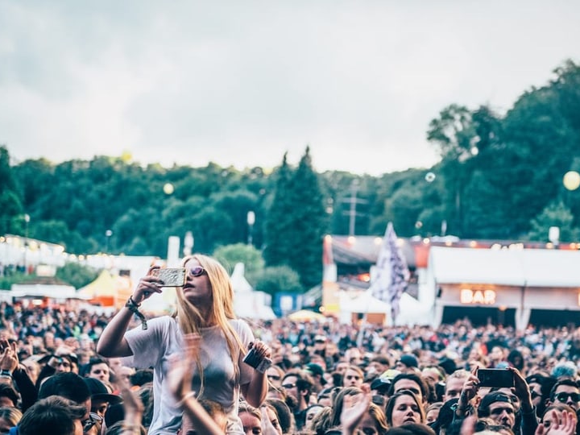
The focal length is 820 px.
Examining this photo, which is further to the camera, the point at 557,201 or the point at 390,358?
the point at 557,201

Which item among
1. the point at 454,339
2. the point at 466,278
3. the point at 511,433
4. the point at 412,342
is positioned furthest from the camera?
the point at 466,278

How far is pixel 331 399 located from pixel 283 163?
69967 mm

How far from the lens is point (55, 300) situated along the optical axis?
143ft

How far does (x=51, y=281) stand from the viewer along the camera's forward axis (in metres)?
42.7

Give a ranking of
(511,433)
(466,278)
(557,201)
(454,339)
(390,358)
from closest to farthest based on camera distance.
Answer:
(511,433) < (390,358) < (454,339) < (466,278) < (557,201)

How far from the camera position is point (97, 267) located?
7475 cm

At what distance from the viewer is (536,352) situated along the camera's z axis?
18.3 m

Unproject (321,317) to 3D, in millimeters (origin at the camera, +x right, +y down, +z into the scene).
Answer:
(1346, 4347, 35444)

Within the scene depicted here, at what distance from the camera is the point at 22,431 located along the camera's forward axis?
424cm

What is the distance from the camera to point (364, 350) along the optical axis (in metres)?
18.9

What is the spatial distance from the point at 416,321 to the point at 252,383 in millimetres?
31415

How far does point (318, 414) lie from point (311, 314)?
29200mm

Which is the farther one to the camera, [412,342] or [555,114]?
[555,114]

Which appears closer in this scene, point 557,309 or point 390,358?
point 390,358

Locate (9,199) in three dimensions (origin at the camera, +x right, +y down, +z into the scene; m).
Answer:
(-21.89, -1.41, 64.65)

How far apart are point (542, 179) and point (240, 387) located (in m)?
68.8

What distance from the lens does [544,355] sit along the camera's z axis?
16.0 meters

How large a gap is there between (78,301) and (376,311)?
1782cm

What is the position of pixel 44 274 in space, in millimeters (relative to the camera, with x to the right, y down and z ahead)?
(-18484, 4283, 62374)

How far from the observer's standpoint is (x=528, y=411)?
17.7ft

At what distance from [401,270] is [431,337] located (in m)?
2.17

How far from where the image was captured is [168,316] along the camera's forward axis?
13.4 feet
